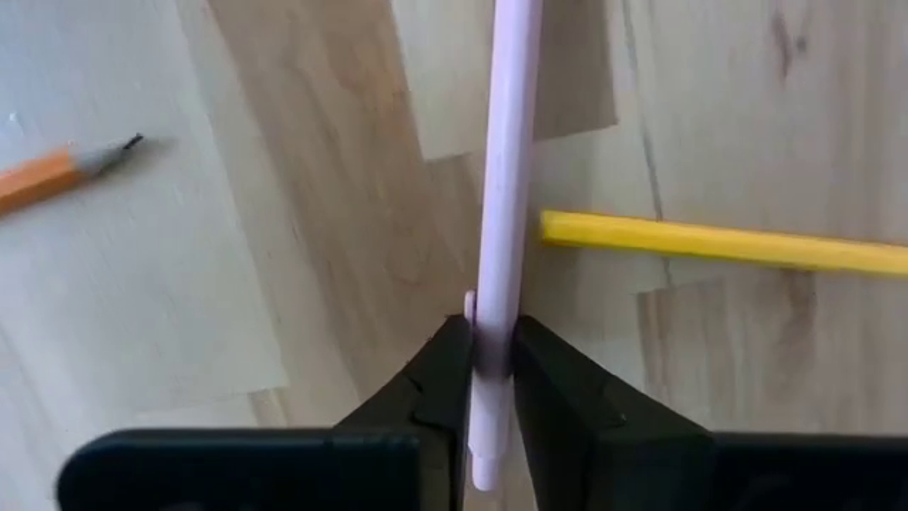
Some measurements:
Question: how far left right up down to get on the orange pencil seen at x=54, y=172
Report lengths in meters.
Answer: 0.101 metres to the left, 0.039 metres up.

Question: Distance from the jaw tips to the orange pencil seen at x=54, y=172 along the approach axis? Report lengths in meters.
Answer: 0.006 metres.

Question: Compared with the jaws, is the yellow pencil seen at x=578, y=229 on the left or the right?
Answer: Right.

Question: Lining up with the pale pink stick seen at x=497, y=376 — what's the left/right and up/down move for the gripper? Report lengths in meters.
Answer: 0.001 metres to the left, 0.006 metres down.

